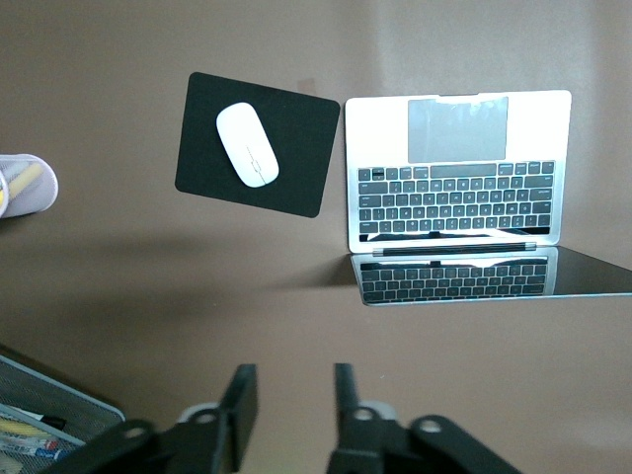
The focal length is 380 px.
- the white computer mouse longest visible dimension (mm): 112
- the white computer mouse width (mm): 57
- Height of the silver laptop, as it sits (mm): 185
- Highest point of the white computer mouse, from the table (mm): 25
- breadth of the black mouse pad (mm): 205
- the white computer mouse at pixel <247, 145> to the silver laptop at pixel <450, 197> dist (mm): 288
